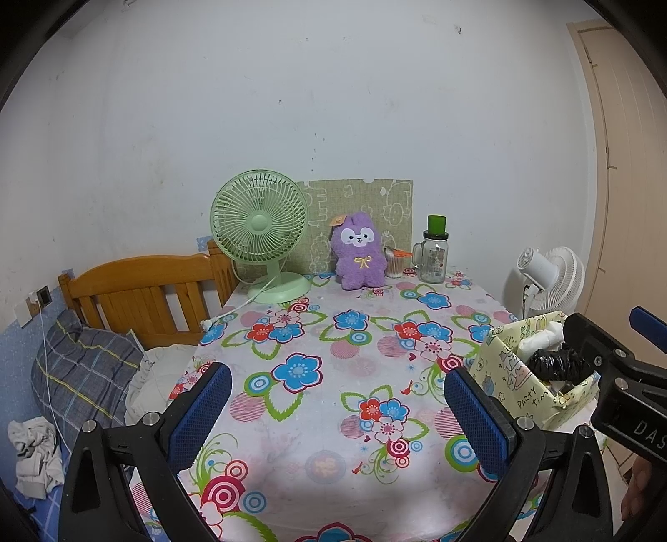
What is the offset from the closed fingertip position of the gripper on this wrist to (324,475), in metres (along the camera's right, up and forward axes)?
(-0.013, -0.173, 0.105)

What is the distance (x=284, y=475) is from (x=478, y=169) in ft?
3.074

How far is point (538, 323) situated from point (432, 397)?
0.215 m

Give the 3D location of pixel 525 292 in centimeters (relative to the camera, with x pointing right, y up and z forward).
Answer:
(67.4, -0.4, 73.4)

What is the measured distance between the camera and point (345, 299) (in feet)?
2.069

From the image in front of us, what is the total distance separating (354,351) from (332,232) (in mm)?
420

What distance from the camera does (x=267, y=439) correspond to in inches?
11.12

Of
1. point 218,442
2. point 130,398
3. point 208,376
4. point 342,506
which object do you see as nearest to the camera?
point 208,376

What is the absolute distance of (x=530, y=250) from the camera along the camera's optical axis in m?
0.686

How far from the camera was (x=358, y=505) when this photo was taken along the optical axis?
0.198 meters

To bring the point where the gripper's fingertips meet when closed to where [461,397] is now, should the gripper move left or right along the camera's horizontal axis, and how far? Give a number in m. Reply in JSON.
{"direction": "right", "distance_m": 0.052}

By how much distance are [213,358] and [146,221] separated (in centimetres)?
59.7

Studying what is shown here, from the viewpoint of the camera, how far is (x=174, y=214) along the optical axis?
0.675 meters

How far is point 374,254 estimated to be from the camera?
0.673 metres

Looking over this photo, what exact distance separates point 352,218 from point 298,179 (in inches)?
7.72

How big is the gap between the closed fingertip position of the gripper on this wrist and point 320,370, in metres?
0.291

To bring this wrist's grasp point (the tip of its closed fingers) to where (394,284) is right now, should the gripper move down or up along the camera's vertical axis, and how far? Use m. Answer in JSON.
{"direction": "up", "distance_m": 0.055}

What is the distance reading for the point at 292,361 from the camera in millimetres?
427

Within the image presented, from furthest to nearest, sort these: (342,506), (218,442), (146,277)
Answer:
(146,277) > (218,442) > (342,506)

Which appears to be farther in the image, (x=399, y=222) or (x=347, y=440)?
(x=399, y=222)

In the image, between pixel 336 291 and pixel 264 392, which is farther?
pixel 336 291

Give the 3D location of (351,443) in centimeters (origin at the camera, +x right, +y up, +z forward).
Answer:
(1.8, -18.7, 27.7)

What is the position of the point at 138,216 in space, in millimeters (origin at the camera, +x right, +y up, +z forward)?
(-675, 256, 654)

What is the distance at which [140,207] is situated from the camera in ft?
2.112

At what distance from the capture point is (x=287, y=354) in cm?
44.6

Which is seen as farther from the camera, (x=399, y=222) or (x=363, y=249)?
(x=399, y=222)

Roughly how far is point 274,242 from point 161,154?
1.748ft
